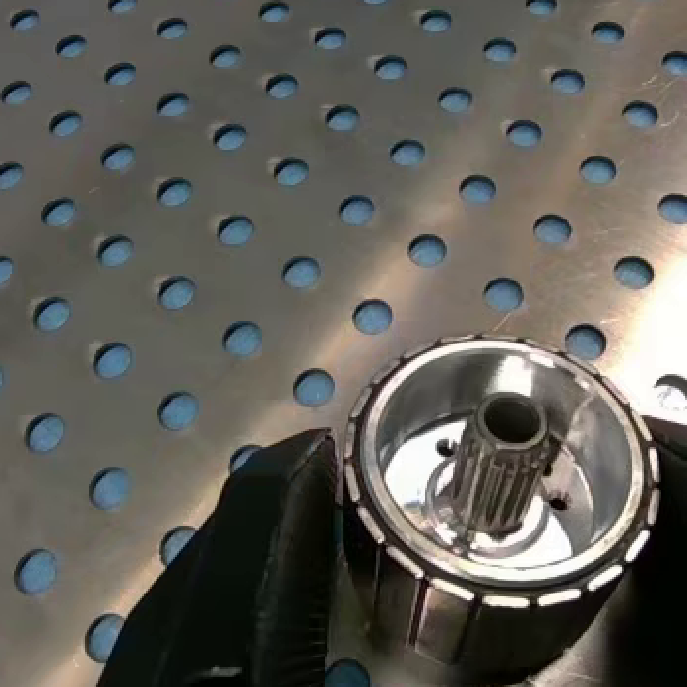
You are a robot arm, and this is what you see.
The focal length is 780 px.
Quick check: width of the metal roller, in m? Roughly 0.036 m
